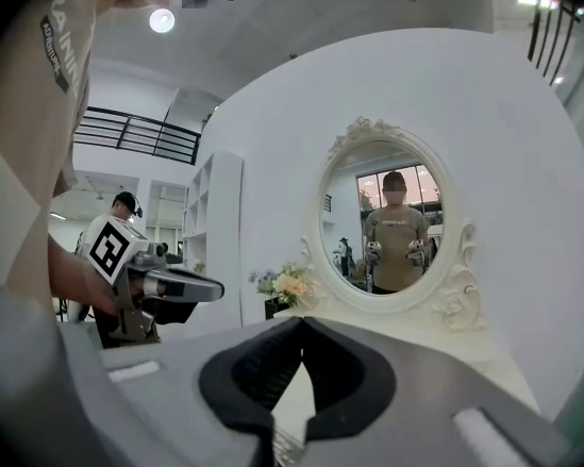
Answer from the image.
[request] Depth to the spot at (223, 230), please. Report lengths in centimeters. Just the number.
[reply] 115.5
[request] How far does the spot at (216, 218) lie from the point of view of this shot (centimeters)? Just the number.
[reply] 112.8
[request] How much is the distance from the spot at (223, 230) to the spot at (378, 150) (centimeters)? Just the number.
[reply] 108.5
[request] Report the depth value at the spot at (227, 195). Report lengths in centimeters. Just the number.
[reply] 120.2
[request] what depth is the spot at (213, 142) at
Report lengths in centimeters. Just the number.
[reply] 204.9
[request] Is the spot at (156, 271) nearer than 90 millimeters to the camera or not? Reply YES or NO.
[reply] NO
